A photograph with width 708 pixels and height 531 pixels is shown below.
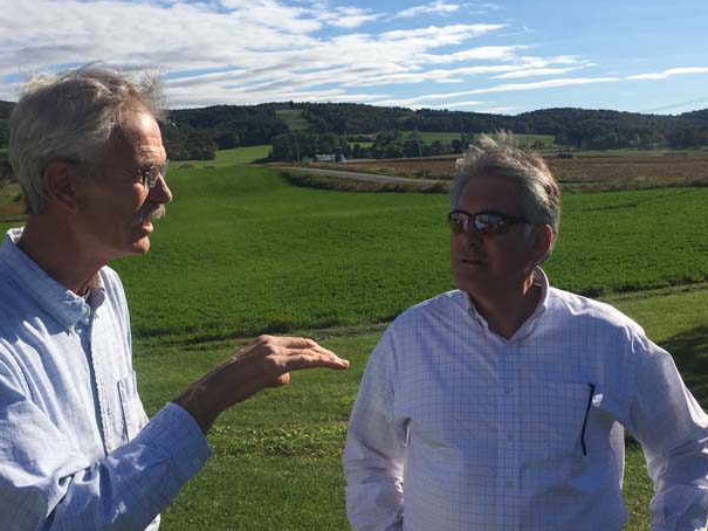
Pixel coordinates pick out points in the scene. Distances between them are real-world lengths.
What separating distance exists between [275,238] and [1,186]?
2893 cm

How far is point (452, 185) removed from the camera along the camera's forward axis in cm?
293

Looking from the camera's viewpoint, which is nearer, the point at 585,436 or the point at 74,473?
the point at 74,473

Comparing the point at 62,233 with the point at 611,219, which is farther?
the point at 611,219

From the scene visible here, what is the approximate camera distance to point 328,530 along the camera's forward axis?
21.4 ft

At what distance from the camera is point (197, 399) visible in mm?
1847

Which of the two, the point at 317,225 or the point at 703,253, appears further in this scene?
the point at 317,225

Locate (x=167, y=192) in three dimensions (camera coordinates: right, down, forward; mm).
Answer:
(-504, -198, 2289)

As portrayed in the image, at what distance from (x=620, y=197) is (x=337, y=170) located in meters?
33.6

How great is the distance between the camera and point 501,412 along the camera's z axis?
254 centimetres

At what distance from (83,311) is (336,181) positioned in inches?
2446

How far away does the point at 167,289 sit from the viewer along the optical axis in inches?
1185

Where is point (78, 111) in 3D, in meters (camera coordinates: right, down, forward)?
(-0.67, -0.38, 2.06)

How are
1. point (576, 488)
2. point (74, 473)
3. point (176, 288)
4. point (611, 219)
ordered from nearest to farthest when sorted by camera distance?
point (74, 473)
point (576, 488)
point (176, 288)
point (611, 219)

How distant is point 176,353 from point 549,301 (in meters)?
19.3

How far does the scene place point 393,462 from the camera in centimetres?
294

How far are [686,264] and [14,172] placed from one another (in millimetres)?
29134

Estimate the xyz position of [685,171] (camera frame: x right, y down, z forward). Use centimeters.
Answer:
(2101, -601, 5484)

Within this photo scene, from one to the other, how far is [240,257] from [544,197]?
3506 cm

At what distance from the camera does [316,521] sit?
6.75 meters

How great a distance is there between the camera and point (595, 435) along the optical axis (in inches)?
101

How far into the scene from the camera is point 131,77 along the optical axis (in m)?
2.22

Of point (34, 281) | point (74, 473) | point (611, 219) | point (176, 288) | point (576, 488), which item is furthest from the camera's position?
point (611, 219)
